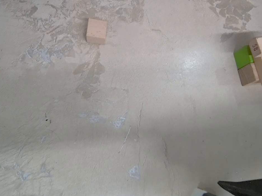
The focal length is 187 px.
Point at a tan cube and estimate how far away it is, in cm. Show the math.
Location: (96, 31)
Opposite edges: (86, 30), (106, 32)
Apparent size = √((106 − 86)² + (32 − 30)²) = 20 px
Physical size ≈ 3.0 cm
Depth = focal length × physical size / apparent size = 187 × 3.0 / 20 = 28.1 cm
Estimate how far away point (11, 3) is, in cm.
29.9
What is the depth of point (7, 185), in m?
0.24
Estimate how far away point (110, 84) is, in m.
0.29
